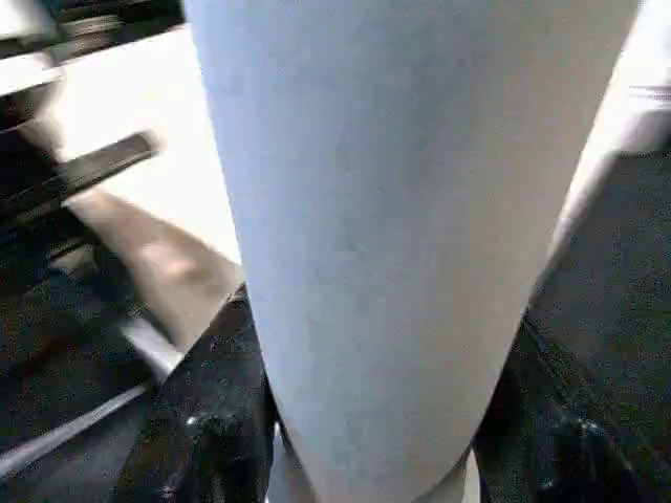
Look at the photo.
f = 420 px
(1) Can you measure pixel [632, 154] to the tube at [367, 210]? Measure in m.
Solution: 0.346 metres.
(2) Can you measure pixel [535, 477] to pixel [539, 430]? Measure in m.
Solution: 0.008 metres.
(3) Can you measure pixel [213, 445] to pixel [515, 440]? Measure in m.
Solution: 0.050 metres.
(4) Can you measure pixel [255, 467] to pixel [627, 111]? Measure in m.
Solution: 0.340 metres.
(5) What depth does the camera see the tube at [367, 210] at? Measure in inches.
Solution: 2.0 inches.
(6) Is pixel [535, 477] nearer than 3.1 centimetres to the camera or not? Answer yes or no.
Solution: No.
